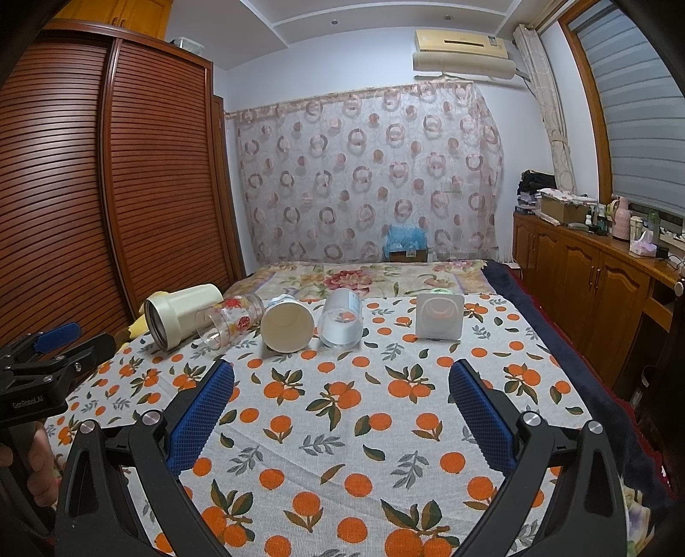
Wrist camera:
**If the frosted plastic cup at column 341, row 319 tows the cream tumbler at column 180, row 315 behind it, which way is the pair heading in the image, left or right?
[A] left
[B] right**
B

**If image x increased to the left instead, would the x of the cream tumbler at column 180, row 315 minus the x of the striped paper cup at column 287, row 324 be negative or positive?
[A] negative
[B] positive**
B

